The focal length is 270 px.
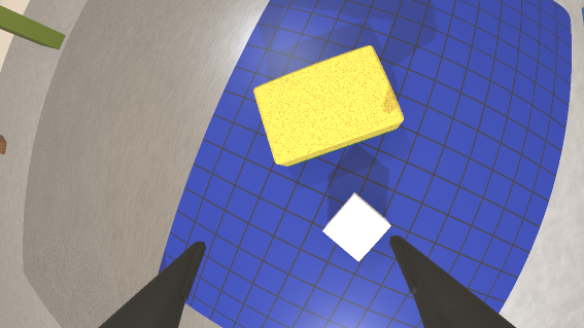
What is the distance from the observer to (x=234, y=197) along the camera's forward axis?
233 millimetres

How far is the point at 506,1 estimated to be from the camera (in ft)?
0.59

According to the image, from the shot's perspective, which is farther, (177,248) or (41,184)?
(41,184)

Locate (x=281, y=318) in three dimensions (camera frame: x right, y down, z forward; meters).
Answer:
(-0.009, 0.139, 0.216)

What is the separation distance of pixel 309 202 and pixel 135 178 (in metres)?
0.19

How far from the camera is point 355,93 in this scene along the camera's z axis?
7.07 inches

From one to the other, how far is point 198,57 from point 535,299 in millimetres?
1351

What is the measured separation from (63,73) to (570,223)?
1.62 metres

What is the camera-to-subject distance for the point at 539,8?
17.0 cm

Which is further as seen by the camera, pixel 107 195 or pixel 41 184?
pixel 41 184

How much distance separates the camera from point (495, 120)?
184 mm

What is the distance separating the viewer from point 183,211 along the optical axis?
0.24m

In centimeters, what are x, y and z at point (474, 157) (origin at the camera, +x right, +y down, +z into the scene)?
(14.9, -0.5, 18.8)

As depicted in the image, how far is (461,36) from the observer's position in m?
0.19

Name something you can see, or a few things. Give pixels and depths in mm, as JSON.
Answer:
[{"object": "cube", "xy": [356, 227], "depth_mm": 175}, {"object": "sponge", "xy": [328, 106], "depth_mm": 184}]

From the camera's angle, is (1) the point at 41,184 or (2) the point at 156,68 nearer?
(2) the point at 156,68

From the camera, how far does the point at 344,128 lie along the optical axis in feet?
0.59

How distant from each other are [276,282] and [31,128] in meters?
2.52
